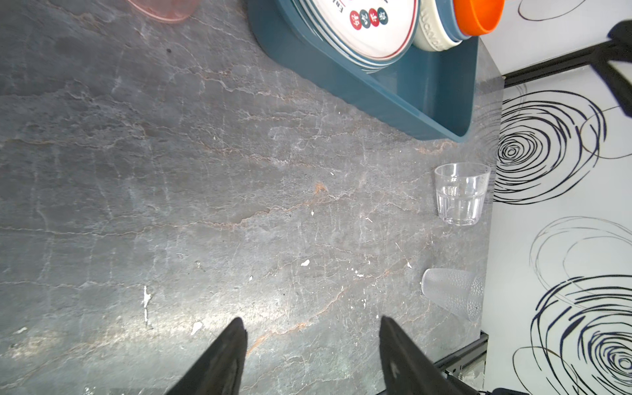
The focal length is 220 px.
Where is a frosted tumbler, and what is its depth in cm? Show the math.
Position in the image: (451, 287)
Edge pixels: (446, 309), (461, 270)
Size in the image = √((461 − 446)² + (309 − 270)²) = 42 px
Real size ≈ 6.6 cm
Distance from the camera = focal length × real size / size in the image = 220 × 6.6 / 42 = 34.6 cm
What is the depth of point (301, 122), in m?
0.243
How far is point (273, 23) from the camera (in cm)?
16.6
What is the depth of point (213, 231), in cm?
19.4
